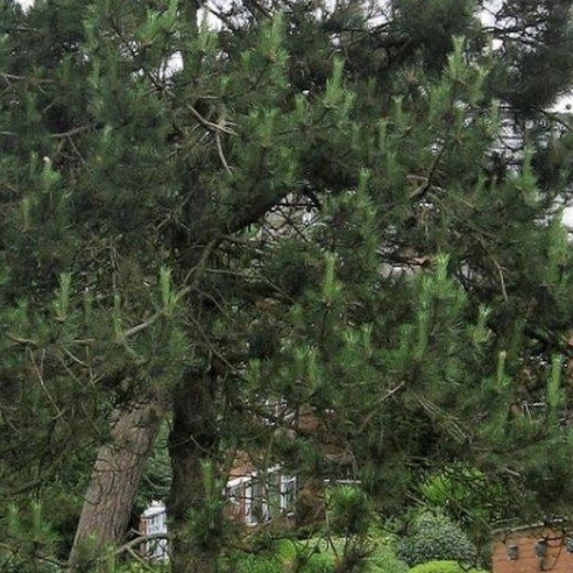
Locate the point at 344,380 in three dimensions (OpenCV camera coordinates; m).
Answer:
(0.34, 0.55, 9.90)

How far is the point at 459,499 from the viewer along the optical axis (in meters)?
12.5

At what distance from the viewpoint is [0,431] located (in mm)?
11048

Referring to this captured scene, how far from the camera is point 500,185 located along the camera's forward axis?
37.3 ft

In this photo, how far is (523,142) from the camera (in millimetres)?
12561

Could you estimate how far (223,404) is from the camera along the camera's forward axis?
1236 centimetres

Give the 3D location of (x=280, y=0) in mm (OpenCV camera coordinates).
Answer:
(-49, -2157, 12737)

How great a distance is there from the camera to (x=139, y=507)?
41302mm

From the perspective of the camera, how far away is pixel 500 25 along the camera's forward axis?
12.5 metres

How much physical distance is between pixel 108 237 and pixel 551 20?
371cm

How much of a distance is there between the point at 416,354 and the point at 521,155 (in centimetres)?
304

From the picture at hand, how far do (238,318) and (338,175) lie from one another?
1.35 meters

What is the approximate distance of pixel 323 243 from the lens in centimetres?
1117

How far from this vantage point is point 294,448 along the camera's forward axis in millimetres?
10765

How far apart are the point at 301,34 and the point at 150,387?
3.16 meters

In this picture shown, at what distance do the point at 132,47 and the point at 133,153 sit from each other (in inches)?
27.7

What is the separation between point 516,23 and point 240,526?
4.42 m

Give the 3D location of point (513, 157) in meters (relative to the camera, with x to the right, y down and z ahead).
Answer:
(1.64, -0.93, 12.18)
